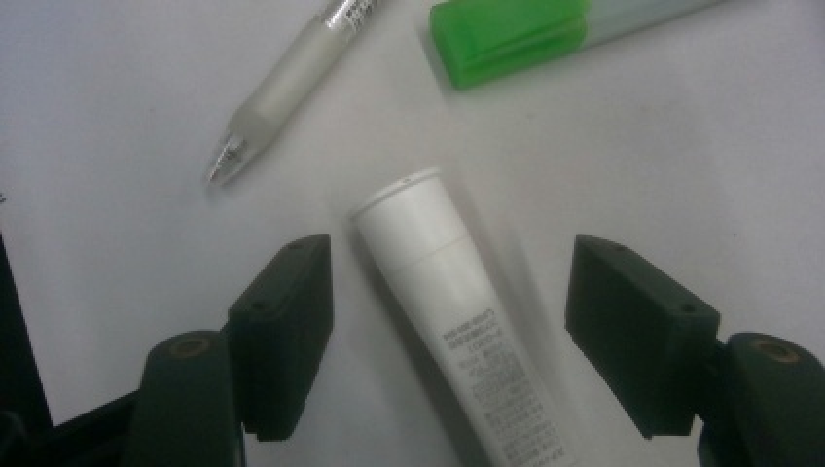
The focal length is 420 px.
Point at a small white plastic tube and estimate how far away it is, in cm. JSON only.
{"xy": [407, 218], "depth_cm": 9.6}
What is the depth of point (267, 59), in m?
0.124
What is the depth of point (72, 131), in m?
0.117
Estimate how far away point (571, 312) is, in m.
0.093
